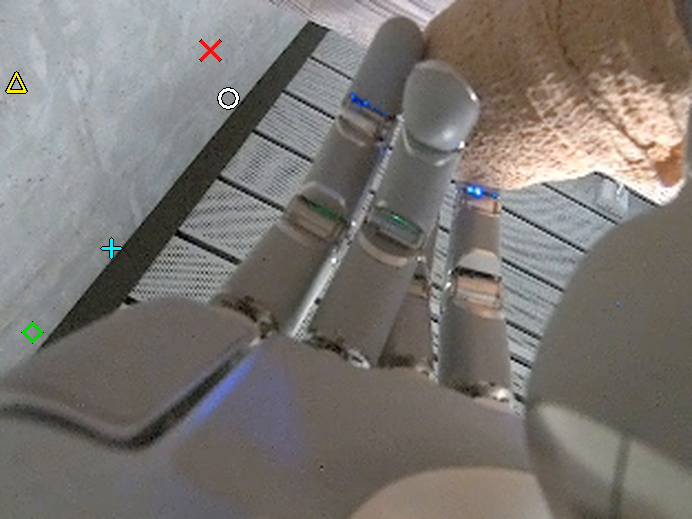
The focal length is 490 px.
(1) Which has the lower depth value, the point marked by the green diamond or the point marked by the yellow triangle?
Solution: Out of the point marked by the green diamond and the point marked by the yellow triangle, closest to the camera is the point marked by the yellow triangle.
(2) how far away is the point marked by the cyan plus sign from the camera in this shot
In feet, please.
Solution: Measured from the camera, the point marked by the cyan plus sign is 4.2 ft away.
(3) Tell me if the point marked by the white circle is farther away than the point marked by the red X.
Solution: yes
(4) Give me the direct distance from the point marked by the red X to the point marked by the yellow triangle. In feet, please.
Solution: The distance separating the point marked by the red X and the point marked by the yellow triangle is roughly 1.8 ft.
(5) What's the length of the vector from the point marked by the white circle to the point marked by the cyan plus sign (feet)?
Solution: Going straight from the point marked by the white circle to the point marked by the cyan plus sign covers 1.7 ft.
